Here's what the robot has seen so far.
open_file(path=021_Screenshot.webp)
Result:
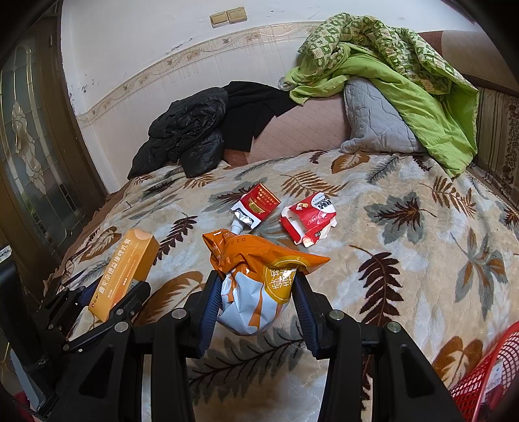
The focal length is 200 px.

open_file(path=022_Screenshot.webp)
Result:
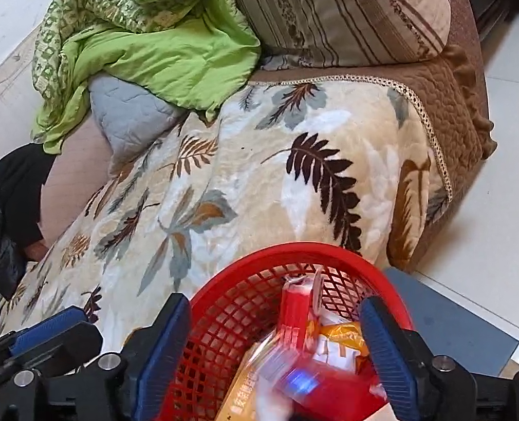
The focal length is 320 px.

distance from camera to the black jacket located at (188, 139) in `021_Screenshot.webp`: 63.3 centimetres
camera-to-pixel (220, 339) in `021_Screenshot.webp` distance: 19.7 centimetres
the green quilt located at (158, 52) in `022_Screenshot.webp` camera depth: 68.1 centimetres
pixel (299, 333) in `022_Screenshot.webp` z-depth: 23.9 centimetres
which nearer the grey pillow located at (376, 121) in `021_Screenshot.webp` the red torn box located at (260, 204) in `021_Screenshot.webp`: The red torn box
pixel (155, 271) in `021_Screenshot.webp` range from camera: 32.1 centimetres
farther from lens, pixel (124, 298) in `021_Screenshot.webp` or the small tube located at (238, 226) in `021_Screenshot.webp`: The small tube located at (238, 226) in `021_Screenshot.webp`
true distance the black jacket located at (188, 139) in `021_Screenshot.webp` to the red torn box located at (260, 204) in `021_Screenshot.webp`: 44.9 centimetres
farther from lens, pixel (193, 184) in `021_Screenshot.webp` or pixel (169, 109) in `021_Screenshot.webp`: Pixel (169, 109) in `021_Screenshot.webp`
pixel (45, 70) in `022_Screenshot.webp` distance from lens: 71.0 centimetres
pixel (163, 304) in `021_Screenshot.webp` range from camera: 25.3 centimetres
